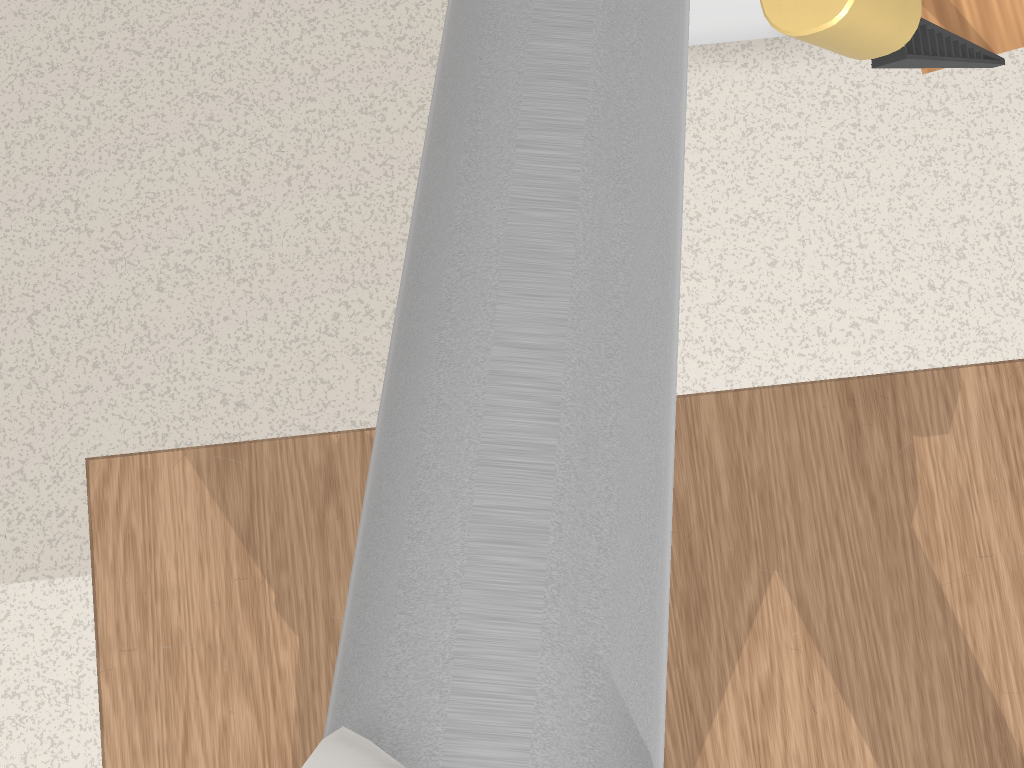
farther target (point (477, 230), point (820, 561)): point (820, 561)
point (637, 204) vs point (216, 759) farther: point (216, 759)
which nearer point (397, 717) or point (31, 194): point (397, 717)
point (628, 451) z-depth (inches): 13.9
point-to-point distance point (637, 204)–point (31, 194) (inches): 67.5
